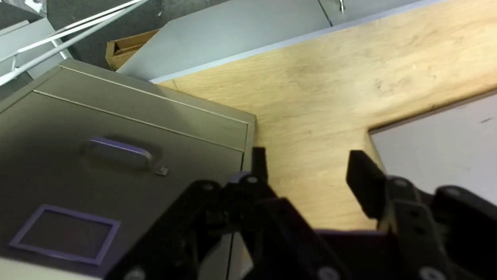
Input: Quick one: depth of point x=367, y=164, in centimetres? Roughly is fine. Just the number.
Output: 15
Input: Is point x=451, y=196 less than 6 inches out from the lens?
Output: Yes.
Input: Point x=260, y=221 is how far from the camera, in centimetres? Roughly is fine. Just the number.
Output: 10
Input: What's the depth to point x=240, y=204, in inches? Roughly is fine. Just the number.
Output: 5
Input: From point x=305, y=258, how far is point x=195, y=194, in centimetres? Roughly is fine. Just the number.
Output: 5
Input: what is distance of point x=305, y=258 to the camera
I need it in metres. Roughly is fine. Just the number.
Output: 0.07
